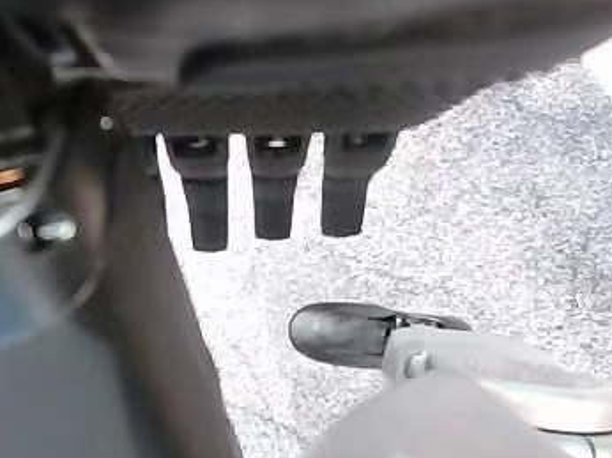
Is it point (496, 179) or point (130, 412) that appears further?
point (496, 179)

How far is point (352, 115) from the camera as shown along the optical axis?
81mm

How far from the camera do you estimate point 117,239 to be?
6.4 centimetres

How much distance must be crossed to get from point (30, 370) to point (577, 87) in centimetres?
65.2

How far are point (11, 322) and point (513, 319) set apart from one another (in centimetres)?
57.3

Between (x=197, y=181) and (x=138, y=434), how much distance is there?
8.3 centimetres

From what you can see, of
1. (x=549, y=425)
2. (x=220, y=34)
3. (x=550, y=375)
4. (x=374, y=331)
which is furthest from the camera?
(x=374, y=331)

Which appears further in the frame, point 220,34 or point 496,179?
point 496,179

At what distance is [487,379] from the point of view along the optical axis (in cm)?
27.9

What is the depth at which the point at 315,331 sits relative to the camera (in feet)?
1.826

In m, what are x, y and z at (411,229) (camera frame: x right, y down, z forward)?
(0.108, 0.002, 0.595)

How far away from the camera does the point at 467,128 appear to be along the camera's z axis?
0.612 m

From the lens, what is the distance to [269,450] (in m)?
0.548

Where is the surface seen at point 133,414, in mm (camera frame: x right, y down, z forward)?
(-23, 25, 68)

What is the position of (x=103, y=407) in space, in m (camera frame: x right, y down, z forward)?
(-0.026, 0.023, 0.065)

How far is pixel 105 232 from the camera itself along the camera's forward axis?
0.204ft

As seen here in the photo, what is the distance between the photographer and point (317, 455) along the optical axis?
15.0cm

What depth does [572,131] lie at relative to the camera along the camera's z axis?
0.605 metres

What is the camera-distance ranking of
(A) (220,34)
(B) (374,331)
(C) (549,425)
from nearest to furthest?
(A) (220,34), (C) (549,425), (B) (374,331)

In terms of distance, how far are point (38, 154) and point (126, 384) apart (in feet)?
0.101

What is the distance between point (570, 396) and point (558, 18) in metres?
0.238

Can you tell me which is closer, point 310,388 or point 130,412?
point 130,412

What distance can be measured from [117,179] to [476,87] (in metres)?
0.047
